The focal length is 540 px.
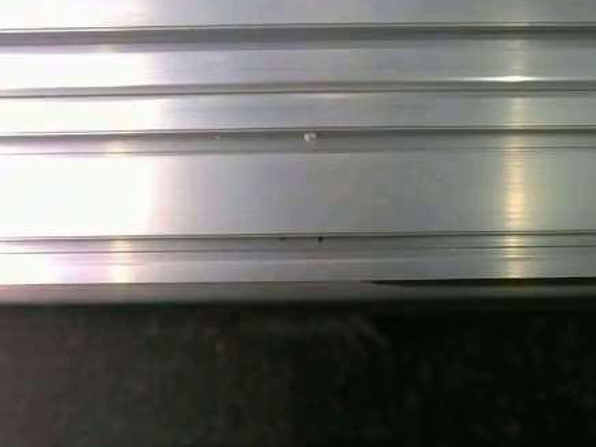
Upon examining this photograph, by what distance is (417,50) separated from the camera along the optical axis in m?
0.209

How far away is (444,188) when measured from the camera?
0.687 ft

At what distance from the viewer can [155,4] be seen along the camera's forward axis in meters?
0.214

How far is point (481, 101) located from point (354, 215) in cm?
6.6

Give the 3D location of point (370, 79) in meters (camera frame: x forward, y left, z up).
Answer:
(0.209, -0.028, 0.055)

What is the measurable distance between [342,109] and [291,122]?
2.0cm

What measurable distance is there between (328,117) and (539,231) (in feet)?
0.310

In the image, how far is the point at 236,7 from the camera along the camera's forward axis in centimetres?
21.2

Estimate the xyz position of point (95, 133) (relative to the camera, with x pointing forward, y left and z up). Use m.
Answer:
(0.214, 0.078, 0.034)

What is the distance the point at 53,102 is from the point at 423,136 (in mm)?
144

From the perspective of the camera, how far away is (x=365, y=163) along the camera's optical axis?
0.210m

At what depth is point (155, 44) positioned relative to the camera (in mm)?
214

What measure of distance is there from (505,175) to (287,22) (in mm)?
103

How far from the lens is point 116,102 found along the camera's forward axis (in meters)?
0.214

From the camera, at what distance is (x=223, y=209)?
0.697 feet

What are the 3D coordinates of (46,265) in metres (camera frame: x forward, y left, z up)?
(0.223, 0.102, -0.017)

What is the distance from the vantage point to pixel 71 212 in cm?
21.5

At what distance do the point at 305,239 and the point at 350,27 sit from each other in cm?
8.3
